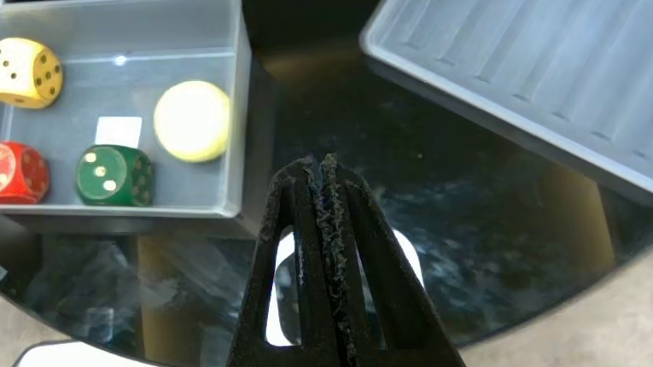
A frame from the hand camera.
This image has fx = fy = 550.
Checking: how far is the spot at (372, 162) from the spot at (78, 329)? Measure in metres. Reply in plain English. The estimated distance from the spot at (78, 329) to the spot at (372, 162) is 0.286 m.
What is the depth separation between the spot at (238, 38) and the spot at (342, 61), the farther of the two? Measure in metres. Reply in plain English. The offset in depth of the spot at (342, 61) relative to the spot at (238, 38) is 0.067 m.
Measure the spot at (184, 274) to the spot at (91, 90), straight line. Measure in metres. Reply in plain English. The distance separating the spot at (184, 274) and the spot at (91, 90) is roughly 0.194 m.
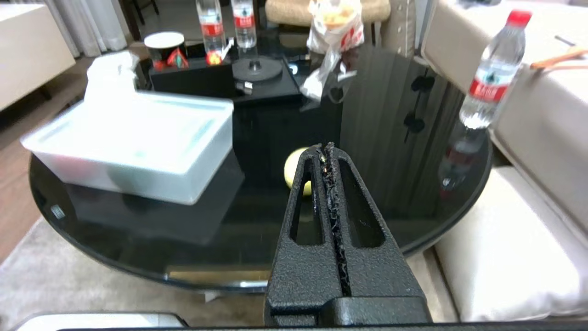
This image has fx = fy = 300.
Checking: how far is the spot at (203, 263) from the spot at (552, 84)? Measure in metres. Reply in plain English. The estimated distance from the spot at (552, 84) to the spot at (203, 263) is 0.959 m.
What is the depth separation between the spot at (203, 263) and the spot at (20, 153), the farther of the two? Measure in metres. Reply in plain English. The offset in depth of the spot at (20, 153) relative to the spot at (203, 263) is 0.858 m.
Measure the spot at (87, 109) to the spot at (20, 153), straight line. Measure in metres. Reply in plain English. The distance separating the spot at (87, 109) and the spot at (20, 153) is roughly 1.083 m.
